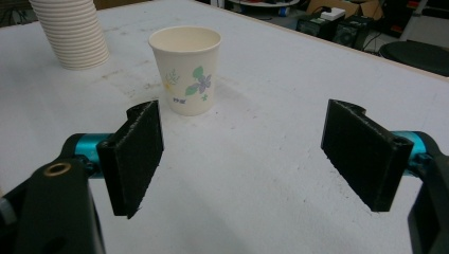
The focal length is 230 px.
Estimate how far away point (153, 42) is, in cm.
23.0
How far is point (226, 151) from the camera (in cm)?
22.5
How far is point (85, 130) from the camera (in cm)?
24.3
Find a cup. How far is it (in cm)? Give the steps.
Position in the image: (184, 44)
Endpoints: (184, 26), (184, 114)
Span in pixels = 114 - 26 = 88 px
Real span: about 9.9 cm
Depth = focal length * real span / span in pixels = 230 * 9.9 / 88 = 25.9 cm
